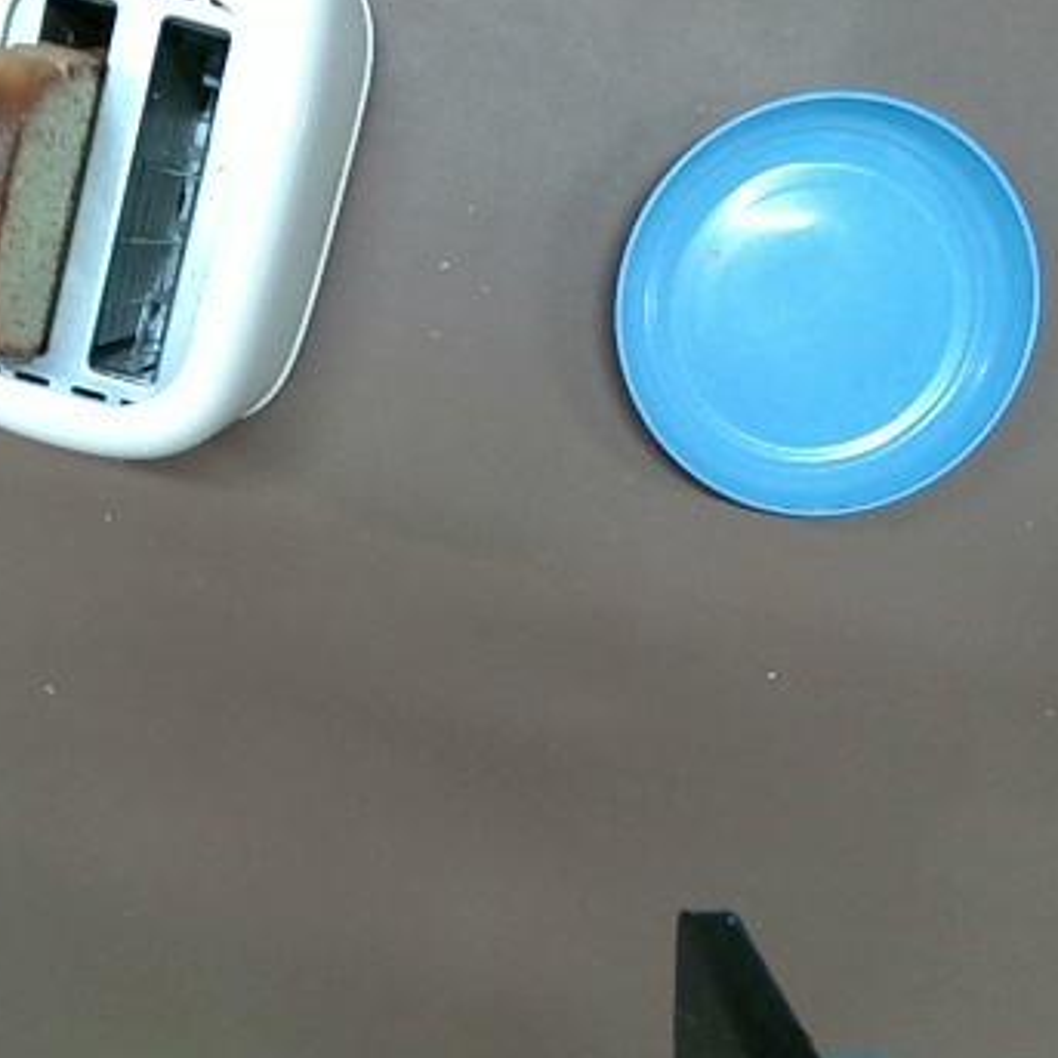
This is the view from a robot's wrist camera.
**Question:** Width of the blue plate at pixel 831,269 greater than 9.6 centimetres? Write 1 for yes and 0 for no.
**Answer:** 1

